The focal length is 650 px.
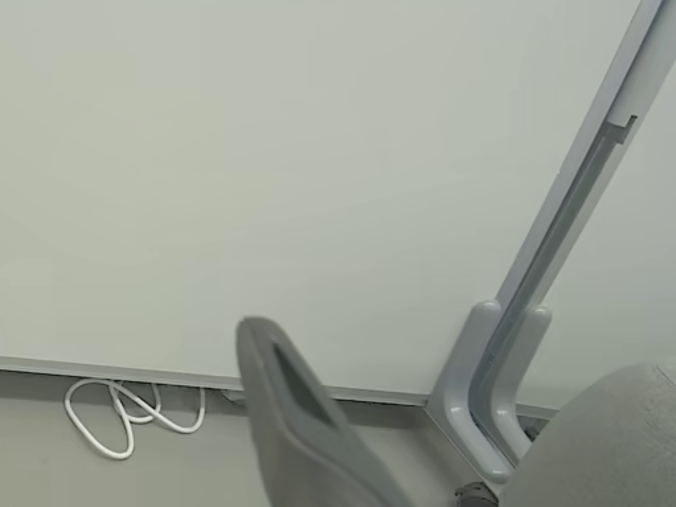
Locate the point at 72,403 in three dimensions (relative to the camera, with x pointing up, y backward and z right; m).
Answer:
(-0.206, -0.828, -0.355)

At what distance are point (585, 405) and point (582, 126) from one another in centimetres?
35.3

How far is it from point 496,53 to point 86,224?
1.613 ft

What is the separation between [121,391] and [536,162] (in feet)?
2.000

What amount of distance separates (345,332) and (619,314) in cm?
40.3

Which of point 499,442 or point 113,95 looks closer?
point 113,95

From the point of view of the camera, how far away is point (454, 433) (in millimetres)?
970

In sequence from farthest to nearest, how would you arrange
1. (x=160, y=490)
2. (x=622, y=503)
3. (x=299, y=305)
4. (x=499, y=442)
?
(x=499, y=442) > (x=299, y=305) > (x=160, y=490) > (x=622, y=503)

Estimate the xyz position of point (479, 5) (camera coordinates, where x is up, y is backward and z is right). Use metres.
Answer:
(0.261, -0.771, 0.142)

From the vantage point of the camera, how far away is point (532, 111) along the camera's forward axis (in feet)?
2.804

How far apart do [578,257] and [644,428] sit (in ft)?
1.253

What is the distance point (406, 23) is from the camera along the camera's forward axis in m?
0.747

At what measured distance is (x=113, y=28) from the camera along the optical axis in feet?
2.074

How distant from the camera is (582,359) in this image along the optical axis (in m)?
1.087

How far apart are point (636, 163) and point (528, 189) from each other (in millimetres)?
139

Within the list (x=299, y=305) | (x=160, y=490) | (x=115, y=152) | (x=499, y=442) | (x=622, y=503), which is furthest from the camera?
(x=499, y=442)

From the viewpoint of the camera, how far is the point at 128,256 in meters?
0.746

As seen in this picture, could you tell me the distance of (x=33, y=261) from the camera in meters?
0.704

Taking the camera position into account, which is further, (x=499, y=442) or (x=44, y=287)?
(x=499, y=442)

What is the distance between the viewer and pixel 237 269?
2.651 feet

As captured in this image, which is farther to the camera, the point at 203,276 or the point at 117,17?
the point at 203,276

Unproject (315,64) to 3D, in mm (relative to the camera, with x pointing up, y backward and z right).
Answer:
(203, -730, -26)

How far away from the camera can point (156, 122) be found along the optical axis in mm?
690
